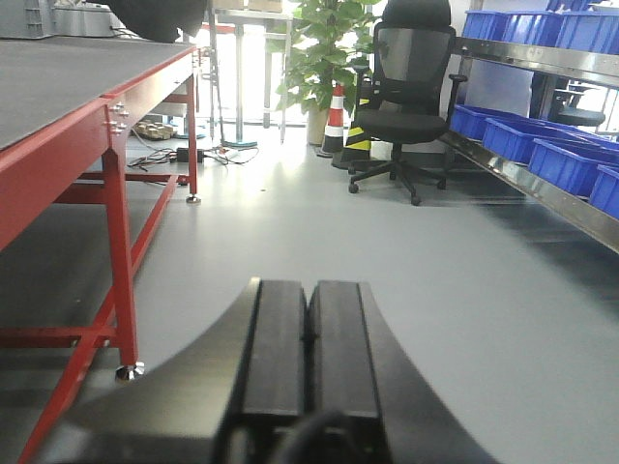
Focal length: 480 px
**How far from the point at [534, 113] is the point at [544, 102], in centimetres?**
10.0 centimetres

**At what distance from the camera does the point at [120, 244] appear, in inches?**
45.0 inches

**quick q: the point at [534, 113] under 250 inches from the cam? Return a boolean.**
true

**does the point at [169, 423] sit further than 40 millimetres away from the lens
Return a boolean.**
true

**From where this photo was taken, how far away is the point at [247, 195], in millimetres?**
2669 millimetres

